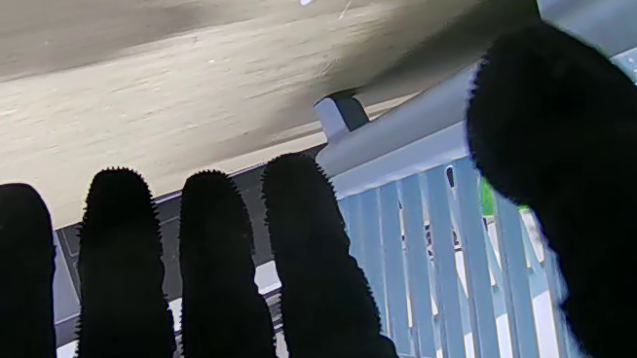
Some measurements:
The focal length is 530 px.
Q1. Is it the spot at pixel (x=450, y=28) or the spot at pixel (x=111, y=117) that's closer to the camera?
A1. the spot at pixel (x=111, y=117)

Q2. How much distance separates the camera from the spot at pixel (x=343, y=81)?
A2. about 0.344 m

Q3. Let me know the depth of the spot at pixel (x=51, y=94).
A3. about 0.175 m

